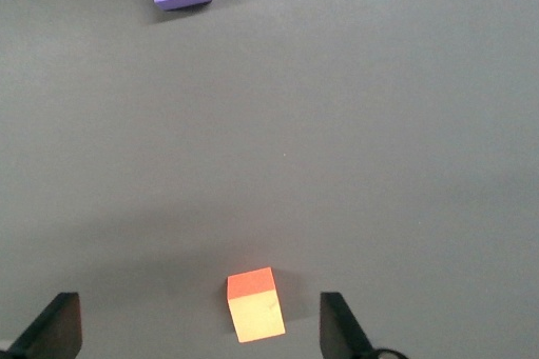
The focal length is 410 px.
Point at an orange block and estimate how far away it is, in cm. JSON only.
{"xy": [252, 293], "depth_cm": 50.9}
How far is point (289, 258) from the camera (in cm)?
55.3
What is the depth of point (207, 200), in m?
0.54
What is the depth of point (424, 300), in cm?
56.1
